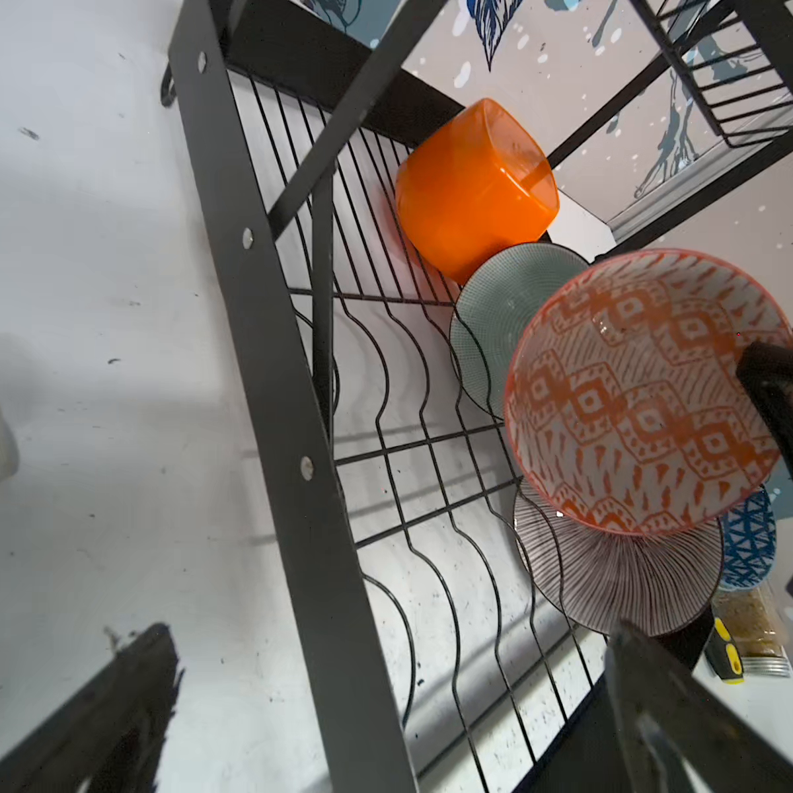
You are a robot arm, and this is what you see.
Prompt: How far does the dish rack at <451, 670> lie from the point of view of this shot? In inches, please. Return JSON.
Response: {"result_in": 9.3}

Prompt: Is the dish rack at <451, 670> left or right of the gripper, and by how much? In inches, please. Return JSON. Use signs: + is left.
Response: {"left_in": -1.4}

